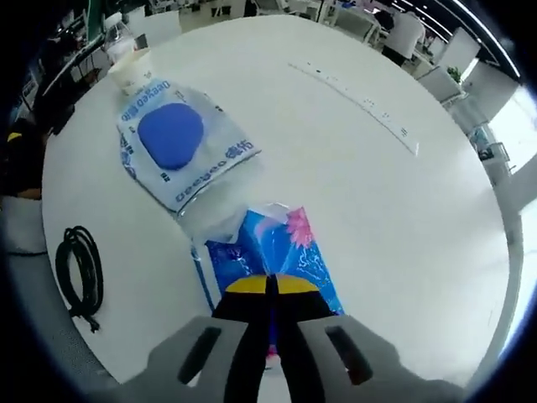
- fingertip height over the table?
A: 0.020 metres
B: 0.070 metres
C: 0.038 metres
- A: 0.020 metres
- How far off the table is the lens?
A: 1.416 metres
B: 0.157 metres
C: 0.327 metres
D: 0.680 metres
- B: 0.157 metres
